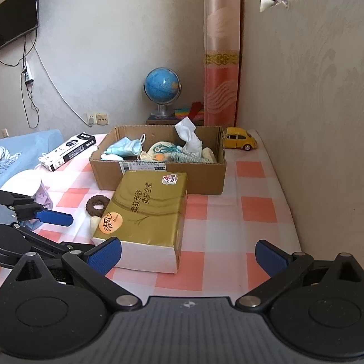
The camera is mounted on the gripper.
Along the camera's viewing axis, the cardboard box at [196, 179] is 32.7 cm out.
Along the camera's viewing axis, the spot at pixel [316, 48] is 20.5 cm out.
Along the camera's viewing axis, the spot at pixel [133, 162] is 31.8 cm out.
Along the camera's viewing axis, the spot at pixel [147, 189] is 26.9 cm out.
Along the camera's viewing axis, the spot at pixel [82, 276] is 6.3 cm out.
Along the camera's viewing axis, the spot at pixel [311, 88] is 23.9 cm out.
